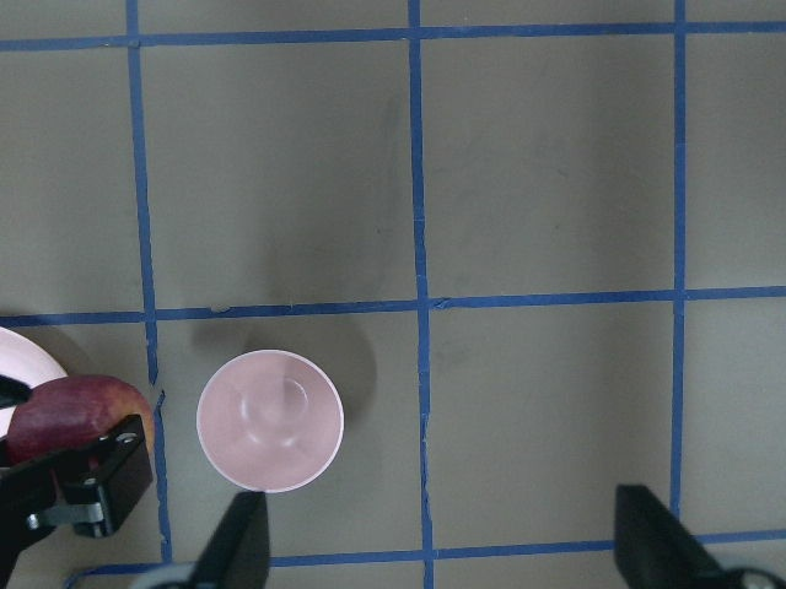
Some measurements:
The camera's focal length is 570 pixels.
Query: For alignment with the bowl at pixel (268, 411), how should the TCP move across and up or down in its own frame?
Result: 13 cm to the left and 8 cm down
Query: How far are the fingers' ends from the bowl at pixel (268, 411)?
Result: 38 cm
